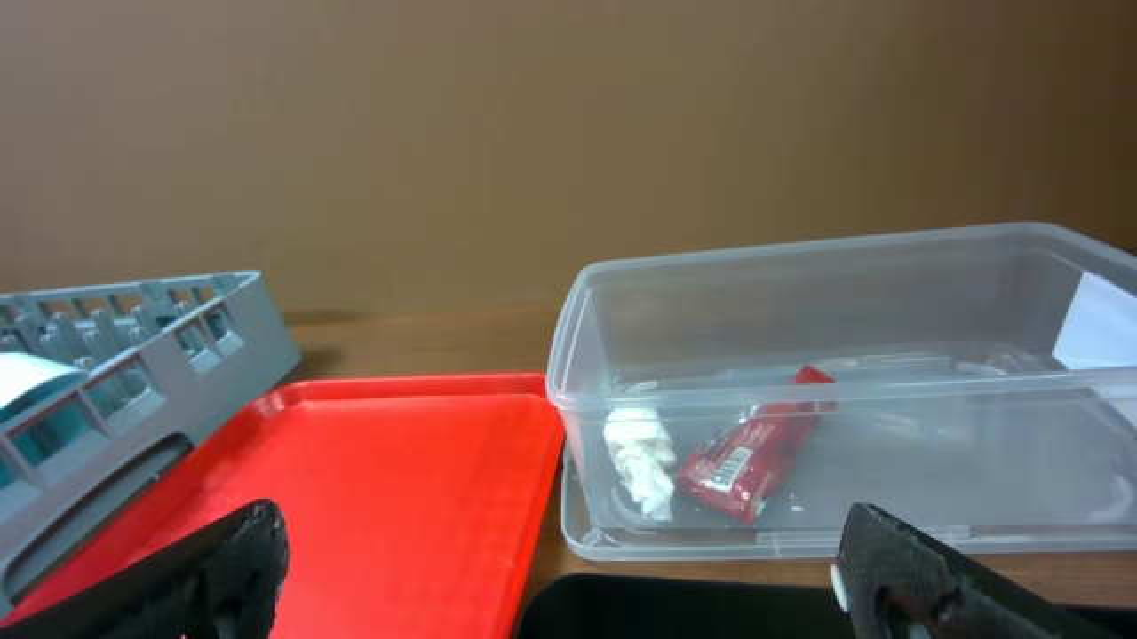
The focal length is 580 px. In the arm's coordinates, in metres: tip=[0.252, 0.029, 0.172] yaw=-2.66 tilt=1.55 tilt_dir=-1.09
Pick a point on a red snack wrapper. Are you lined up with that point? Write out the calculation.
Red snack wrapper: at (732, 473)
Going straight down, the gripper lands: below the image
Offset right in the image ~ 0.065 m
Offset up in the image ~ 0.156 m
Image right, in the arm's axes = (cos(yaw), sin(yaw)) = (cos(-2.66), sin(-2.66)) = (-0.886, -0.463)
Image up, in the arm's axes = (-sin(yaw), cos(yaw)) = (0.463, -0.886)
Move = offset right * image right + offset up * image up = 0.065 * (-0.886, -0.463) + 0.156 * (0.463, -0.886) = (0.015, -0.168) m
Goal = tip + move = (0.252, 0.029) + (0.015, -0.168) = (0.267, -0.139) m
Distance to move = sqrt(0.015**2 + (-0.168)**2) = 0.169 m
Lined up (within 0.02 m)? 0.169 >= 0.02, so no
